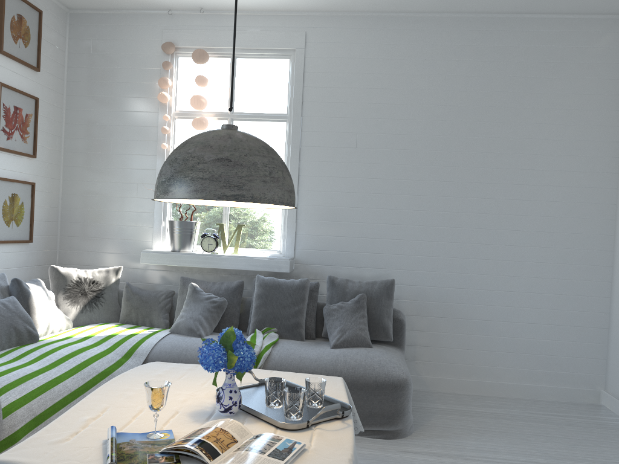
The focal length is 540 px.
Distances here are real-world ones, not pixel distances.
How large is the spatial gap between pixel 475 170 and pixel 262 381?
3.43 m

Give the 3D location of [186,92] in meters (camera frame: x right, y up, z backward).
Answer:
(-1.28, 1.55, -5.57)

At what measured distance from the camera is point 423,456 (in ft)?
12.0

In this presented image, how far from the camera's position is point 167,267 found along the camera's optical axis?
5.54m

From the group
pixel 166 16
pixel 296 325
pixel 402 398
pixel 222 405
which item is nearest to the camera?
pixel 222 405

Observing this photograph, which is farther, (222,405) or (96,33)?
(96,33)

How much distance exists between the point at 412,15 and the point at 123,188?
3.40 m

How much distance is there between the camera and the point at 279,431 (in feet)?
6.84

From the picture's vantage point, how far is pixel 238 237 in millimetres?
5363

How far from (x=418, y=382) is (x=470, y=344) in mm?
634

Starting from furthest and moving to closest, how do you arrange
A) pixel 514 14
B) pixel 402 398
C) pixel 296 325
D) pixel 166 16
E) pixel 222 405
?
1. pixel 166 16
2. pixel 514 14
3. pixel 296 325
4. pixel 402 398
5. pixel 222 405

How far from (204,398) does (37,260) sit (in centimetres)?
368

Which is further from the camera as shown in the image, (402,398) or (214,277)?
(214,277)

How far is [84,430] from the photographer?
200 cm

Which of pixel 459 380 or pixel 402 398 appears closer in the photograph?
pixel 402 398

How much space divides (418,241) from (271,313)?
1.63 m

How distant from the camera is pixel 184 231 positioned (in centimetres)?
526

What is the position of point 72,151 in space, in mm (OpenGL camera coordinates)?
(-2486, 950, -5630)

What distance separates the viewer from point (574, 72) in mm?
5105

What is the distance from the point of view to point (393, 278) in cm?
531

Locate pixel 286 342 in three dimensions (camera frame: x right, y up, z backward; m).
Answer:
(-0.20, -0.85, -4.55)

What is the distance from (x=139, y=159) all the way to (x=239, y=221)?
122 centimetres

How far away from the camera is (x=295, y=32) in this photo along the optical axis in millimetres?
5361
